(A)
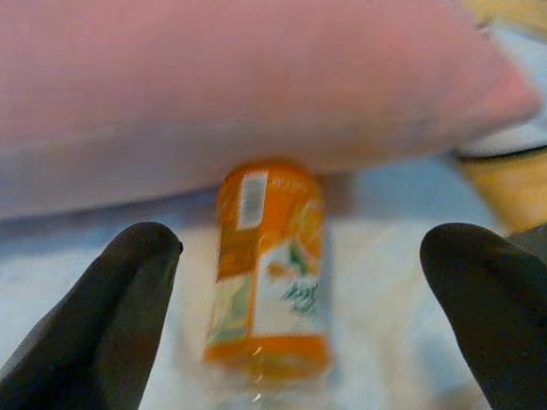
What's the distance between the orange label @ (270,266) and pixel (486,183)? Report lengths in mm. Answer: 157 millimeters.
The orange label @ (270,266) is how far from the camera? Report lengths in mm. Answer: 160 millimeters.
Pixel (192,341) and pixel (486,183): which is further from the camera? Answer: Pixel (486,183).
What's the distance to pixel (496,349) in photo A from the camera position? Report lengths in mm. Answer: 75 millimeters.
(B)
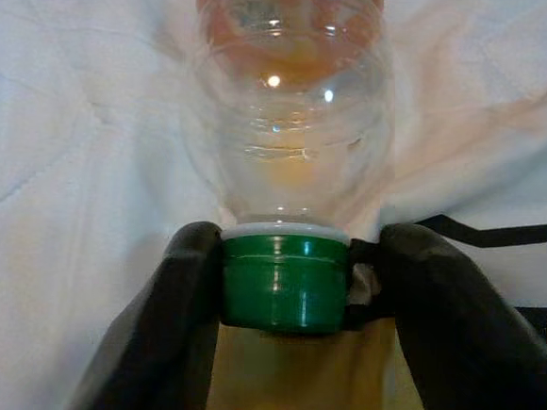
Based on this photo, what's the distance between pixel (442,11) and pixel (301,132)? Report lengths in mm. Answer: 76 millimeters.
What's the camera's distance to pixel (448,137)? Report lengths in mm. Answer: 109 millimeters.
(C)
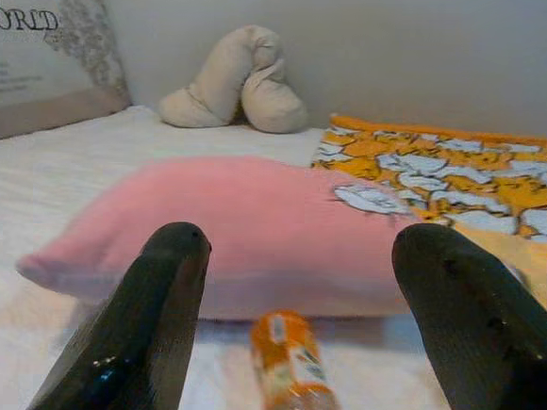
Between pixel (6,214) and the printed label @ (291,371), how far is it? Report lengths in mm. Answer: 537 millimeters.
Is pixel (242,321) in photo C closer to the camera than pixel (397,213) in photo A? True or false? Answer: False.
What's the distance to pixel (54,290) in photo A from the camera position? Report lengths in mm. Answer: 198 millimeters.
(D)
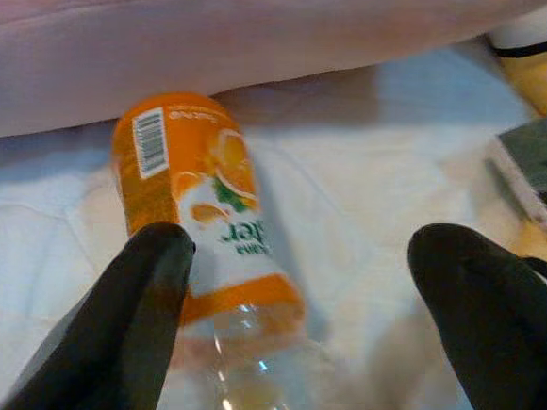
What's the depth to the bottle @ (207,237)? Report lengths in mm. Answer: 121 millimeters.
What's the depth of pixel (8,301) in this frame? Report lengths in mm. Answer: 159 millimeters.
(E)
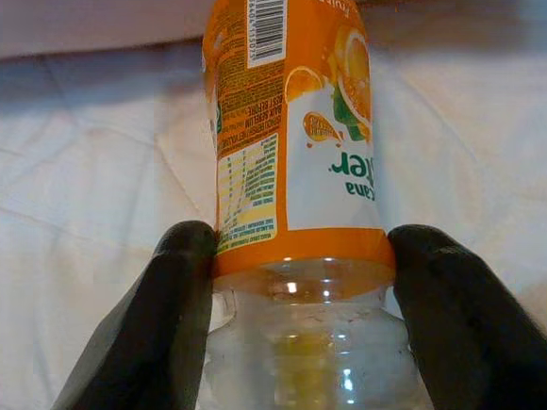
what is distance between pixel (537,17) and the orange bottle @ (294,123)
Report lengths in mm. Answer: 142 millimeters.
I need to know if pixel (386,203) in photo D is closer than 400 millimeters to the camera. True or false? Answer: True.
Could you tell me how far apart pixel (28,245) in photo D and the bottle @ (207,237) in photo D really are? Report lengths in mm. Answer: 100 millimeters.
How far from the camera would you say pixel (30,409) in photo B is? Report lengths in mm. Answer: 101 millimeters.
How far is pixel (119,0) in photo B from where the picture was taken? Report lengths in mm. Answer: 141 millimeters.
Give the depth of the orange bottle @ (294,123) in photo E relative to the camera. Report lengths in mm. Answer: 94 millimeters.
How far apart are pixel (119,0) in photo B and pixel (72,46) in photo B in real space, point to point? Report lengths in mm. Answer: 25 millimeters.
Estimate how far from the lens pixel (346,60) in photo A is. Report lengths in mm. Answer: 151 millimeters.
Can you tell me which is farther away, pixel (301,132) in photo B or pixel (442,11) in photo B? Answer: Pixel (442,11) in photo B.
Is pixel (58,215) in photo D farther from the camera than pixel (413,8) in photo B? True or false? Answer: True.
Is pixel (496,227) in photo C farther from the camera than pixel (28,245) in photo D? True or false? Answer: True.
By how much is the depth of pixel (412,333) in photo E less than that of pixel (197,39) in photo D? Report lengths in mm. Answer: 45 millimeters.
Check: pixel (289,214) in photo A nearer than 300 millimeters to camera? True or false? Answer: True.
